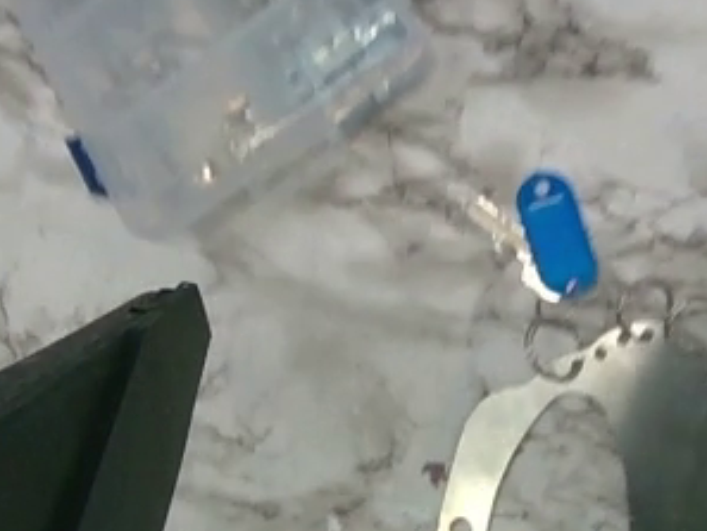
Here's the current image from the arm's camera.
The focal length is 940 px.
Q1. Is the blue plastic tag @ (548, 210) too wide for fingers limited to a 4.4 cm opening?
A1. nope

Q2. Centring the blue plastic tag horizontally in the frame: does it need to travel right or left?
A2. left

